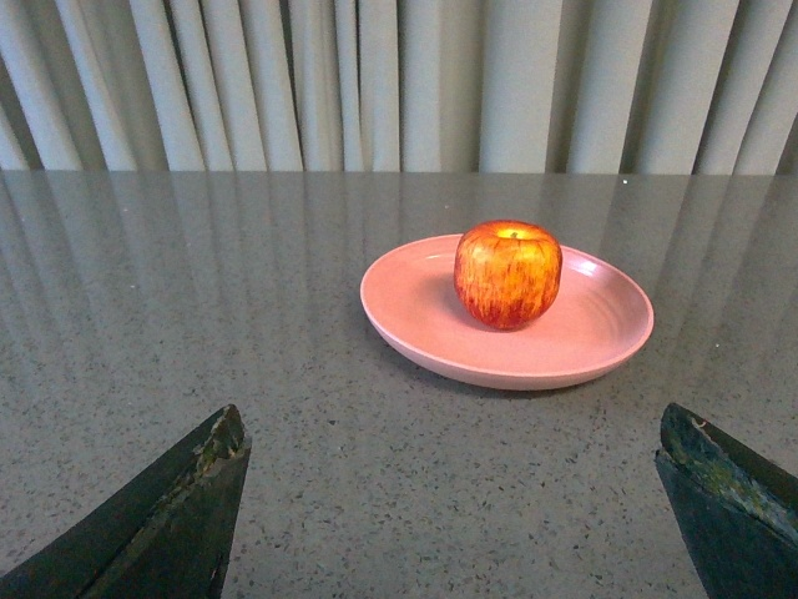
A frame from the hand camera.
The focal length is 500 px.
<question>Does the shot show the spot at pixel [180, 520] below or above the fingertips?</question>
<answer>below</answer>
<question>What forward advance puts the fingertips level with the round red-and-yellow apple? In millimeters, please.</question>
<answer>189</answer>
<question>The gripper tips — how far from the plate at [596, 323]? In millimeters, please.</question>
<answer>261</answer>
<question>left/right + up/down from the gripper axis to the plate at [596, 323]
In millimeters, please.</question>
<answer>right by 124 / down by 106</answer>
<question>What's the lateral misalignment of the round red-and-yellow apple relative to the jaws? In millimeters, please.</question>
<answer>right by 56</answer>
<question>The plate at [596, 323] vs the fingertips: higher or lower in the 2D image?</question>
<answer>higher</answer>
